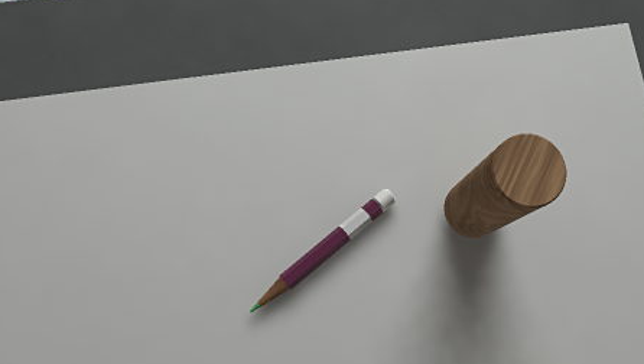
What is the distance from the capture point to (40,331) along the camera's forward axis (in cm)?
29.4

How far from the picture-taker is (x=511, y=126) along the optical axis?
12.83 inches

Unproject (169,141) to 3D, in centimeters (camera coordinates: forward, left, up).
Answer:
(31.7, 7.5, 2.0)

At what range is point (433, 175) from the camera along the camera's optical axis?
31.8 centimetres

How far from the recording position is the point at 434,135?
1.061 feet

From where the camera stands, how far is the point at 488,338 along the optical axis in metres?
0.30

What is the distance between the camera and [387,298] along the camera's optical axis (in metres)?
0.30

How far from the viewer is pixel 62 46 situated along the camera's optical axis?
32.8 cm

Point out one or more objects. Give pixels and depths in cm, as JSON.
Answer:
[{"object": "pencil", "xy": [328, 246], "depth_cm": 30.0}, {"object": "cylinder", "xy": [506, 185], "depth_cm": 23.4}]

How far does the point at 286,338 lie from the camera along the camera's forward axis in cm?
29.7
